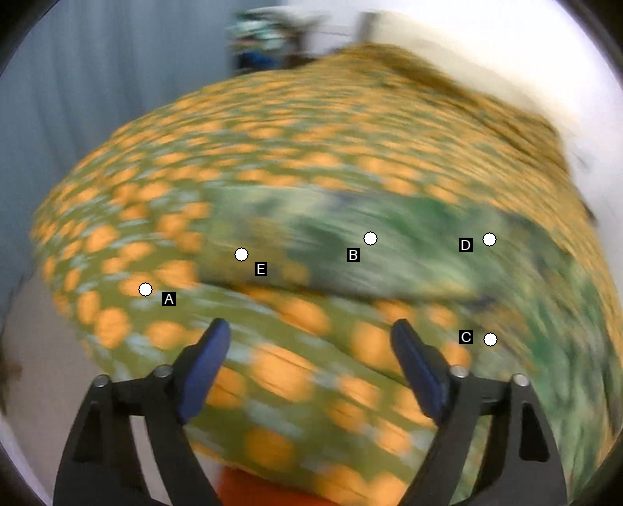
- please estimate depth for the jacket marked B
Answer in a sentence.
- By my estimate, the jacket marked B is 274 mm from the camera.
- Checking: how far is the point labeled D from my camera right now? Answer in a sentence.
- From the viewpoint of this photo, the point labeled D is 293 mm away.
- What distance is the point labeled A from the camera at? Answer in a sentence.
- The distance between the lens and the point labeled A is 212 mm.
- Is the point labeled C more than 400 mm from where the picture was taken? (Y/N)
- N
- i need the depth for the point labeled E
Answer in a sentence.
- The point labeled E lies at roughly 255 mm from the camera.
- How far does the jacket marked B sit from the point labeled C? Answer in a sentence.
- The jacket marked B lies at a distance from the point labeled C of about 200 mm.
